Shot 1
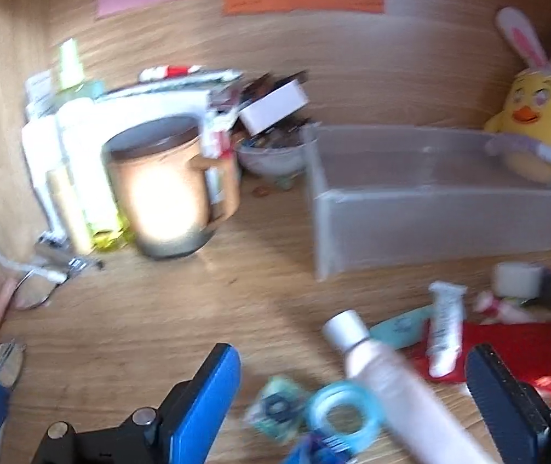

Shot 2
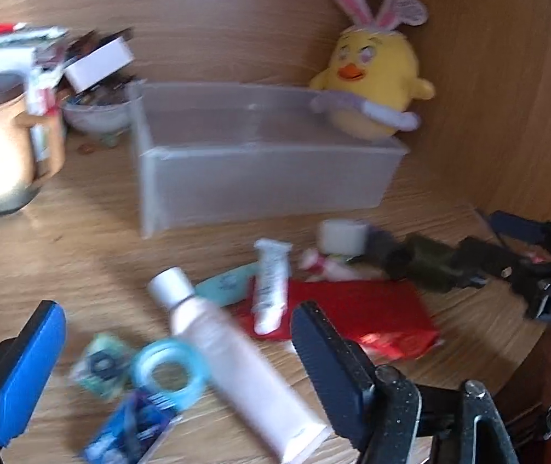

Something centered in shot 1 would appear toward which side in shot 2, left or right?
Left.
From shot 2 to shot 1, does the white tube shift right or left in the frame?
Right.
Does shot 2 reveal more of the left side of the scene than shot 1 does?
No.
